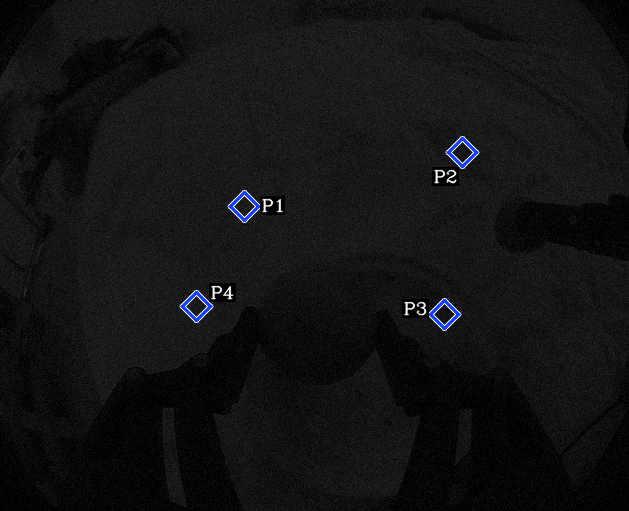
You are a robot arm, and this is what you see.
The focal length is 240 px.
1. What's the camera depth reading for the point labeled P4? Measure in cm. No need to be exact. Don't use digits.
Nineteen centimetres
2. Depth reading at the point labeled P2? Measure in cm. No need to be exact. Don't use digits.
Twenty-eight centimetres
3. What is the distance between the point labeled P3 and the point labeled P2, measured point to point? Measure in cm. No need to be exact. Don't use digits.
Twenty-four centimetres
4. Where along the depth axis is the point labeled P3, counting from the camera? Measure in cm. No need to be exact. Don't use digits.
Nineteen centimetres
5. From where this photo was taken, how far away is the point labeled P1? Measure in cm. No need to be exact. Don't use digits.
Twenty-five centimetres
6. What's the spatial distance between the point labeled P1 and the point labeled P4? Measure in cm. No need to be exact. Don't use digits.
Eleven centimetres
